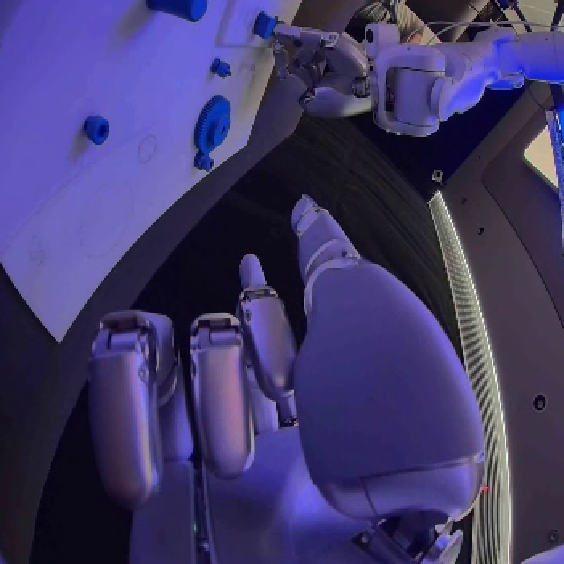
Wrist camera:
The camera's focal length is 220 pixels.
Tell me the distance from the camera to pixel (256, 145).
47.1 cm
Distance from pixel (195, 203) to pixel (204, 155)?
10.4 cm
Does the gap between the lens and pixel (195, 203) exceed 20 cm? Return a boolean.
true
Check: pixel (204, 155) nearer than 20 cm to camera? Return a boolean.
false
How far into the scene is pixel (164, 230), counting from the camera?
29.6 cm
